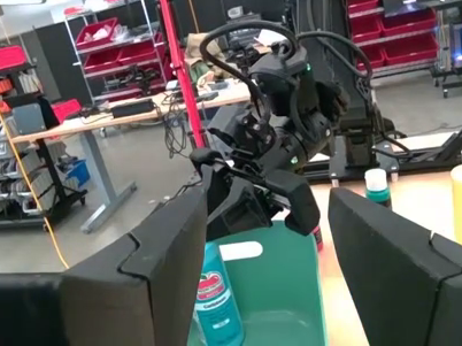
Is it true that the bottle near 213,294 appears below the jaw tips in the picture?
yes
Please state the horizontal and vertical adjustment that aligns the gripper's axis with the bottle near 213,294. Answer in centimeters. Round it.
3 left, then 21 down
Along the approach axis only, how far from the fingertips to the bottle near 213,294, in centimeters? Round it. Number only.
20
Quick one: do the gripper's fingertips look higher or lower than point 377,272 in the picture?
higher
